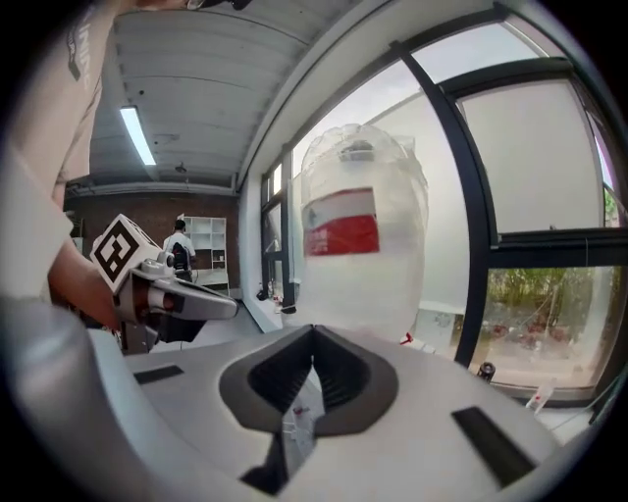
<question>Estimate the camera's range to the person at pixel (x=180, y=244).</question>
<answer>5.5 feet.</answer>
<question>How far into the scene is the bottle at pixel (x=361, y=236), counting from the camera?</question>
<answer>0.7 feet.</answer>
<question>whats closer to the camera the spot at pixel (x=424, y=318) or the spot at pixel (x=279, y=212)</question>
<answer>The spot at pixel (x=424, y=318).</answer>
<question>I'd like the distance from the camera to the spot at pixel (x=220, y=261).</question>
<answer>9.0 feet.</answer>
<question>How far is the spot at pixel (x=315, y=125) away from the person at pixel (x=180, y=244)?</question>
<answer>7.8 feet.</answer>
